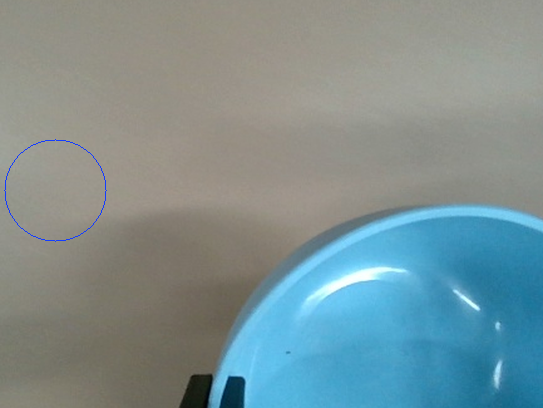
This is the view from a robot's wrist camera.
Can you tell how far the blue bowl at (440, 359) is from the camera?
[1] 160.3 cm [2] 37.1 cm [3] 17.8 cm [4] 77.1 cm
[3]

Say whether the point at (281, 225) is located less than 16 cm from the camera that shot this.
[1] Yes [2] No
[2]

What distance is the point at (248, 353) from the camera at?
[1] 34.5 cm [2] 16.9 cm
[2]

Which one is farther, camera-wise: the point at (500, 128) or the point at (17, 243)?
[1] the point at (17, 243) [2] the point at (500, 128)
[2]

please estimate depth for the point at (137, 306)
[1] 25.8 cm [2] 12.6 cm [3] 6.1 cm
[1]

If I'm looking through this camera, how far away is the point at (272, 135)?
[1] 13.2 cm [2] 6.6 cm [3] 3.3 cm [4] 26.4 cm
[4]

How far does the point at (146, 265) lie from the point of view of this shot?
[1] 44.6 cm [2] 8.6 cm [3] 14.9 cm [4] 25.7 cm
[4]

